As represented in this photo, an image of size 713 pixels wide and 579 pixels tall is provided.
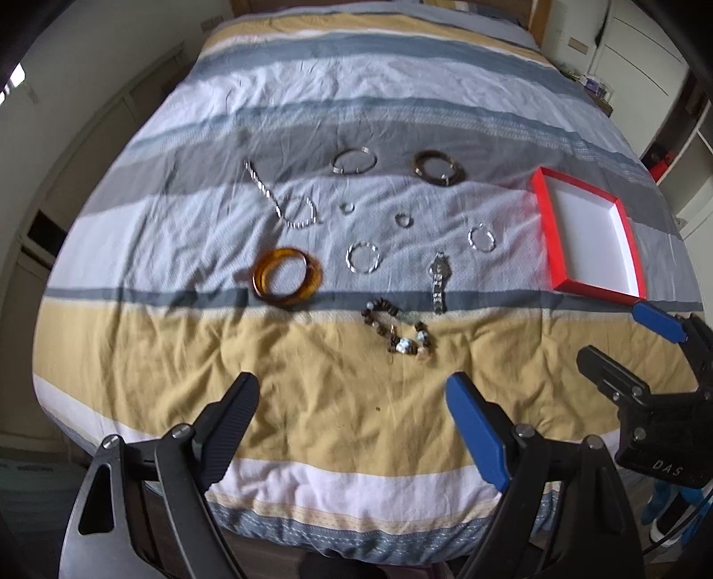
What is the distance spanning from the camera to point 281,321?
299 mm

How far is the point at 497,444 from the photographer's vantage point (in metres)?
0.068

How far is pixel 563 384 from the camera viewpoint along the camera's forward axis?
0.841 ft

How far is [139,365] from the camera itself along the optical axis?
0.939ft

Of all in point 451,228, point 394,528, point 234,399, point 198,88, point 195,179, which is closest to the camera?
point 234,399

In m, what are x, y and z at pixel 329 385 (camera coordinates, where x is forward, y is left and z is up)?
(0.266, 0.024, -0.085)

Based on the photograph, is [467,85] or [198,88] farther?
[198,88]

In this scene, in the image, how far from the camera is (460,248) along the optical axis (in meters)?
0.323

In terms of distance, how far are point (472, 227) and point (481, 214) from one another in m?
0.031

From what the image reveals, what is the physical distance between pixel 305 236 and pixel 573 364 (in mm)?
392

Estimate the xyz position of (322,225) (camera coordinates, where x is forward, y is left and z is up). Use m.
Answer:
(0.343, 0.040, 0.097)

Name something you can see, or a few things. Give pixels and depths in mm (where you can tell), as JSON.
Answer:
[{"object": "amber bangle", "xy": [287, 276]}, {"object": "dark brown bangle", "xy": [439, 168]}, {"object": "empty red box", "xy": [588, 234]}, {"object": "silver bangle", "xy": [354, 161]}, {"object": "silver watch", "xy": [439, 283], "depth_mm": 306}, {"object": "beaded bracelet", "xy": [398, 332]}]

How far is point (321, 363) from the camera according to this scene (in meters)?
0.274

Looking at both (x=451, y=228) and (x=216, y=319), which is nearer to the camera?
(x=216, y=319)

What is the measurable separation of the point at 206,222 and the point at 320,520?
419 mm

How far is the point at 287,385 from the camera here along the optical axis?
271 millimetres

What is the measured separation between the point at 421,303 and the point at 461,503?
9.04 inches

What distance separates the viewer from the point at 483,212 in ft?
1.122
